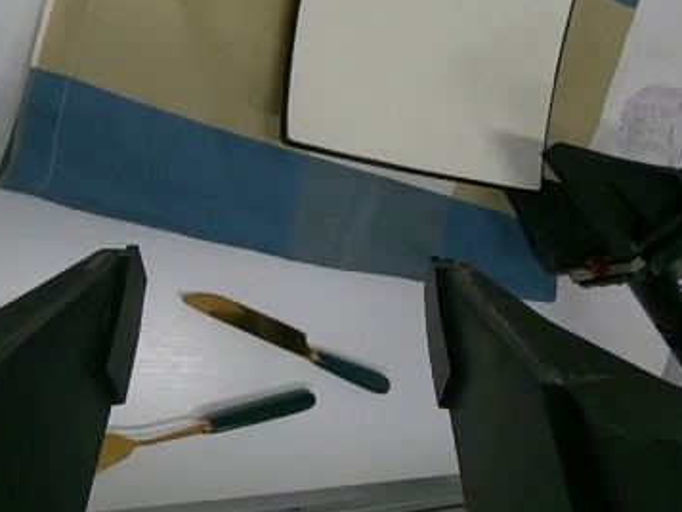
Operator: Is point (465, 350) farther from the camera than point (392, 52)?
1. No 2. Yes
Robot: 1. No
Operator: Checking: how far is the plate at (444, 8) from point (646, 331)?
1. 1829 millimetres 2. 485 millimetres 3. 942 millimetres 4. 250 millimetres
Robot: 2. 485 millimetres
Operator: Is point (646, 331) further away from the camera than point (312, 132)?
1. Yes 2. No
Robot: 1. Yes
Operator: I'd like the distance from the camera to the plate at (444, 8).
1. 493 millimetres 2. 3556 millimetres 3. 1841 millimetres 4. 953 millimetres
Robot: 1. 493 millimetres
Operator: Checking: how far is point (174, 321) from my camera right now?
1. 226 millimetres 2. 451 millimetres 3. 113 millimetres
Robot: 2. 451 millimetres
Operator: Estimate the distance between the camera and point (350, 31).
1. 237 millimetres 2. 451 millimetres
Robot: 2. 451 millimetres
Operator: What is the distance between the camera and point (199, 272)?
1. 451 millimetres 2. 315 millimetres
Robot: 1. 451 millimetres
